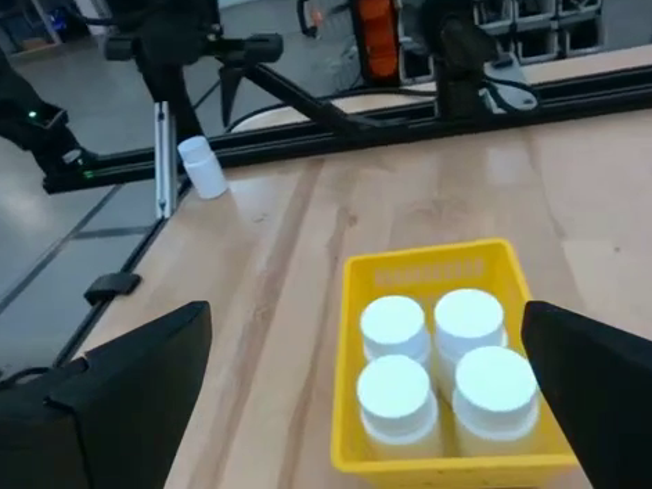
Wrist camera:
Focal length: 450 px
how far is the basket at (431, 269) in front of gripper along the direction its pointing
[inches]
7.5 inches.
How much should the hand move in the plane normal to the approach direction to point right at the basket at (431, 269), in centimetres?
Right: 6.5 centimetres / down: 7.2 centimetres.
